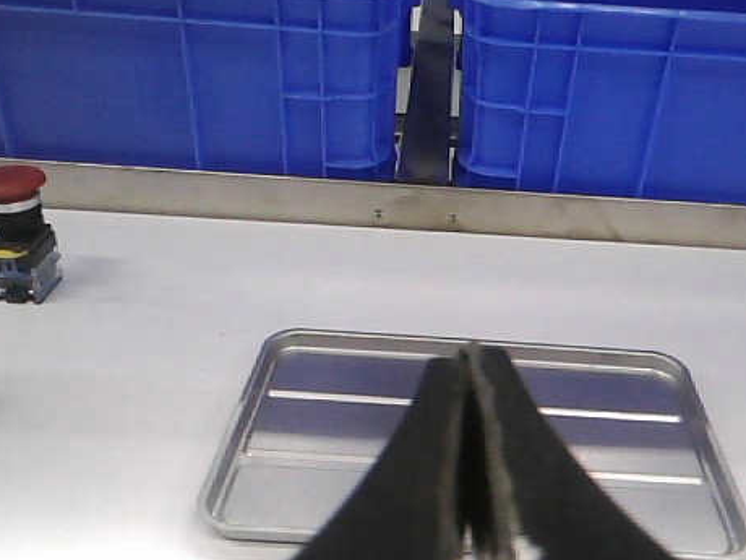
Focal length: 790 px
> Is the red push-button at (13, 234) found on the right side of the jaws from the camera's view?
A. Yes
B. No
B
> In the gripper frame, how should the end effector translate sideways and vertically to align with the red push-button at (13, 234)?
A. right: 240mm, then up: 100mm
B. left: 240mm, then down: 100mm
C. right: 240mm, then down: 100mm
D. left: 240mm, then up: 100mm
B
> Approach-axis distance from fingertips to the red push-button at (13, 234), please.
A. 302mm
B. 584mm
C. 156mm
A
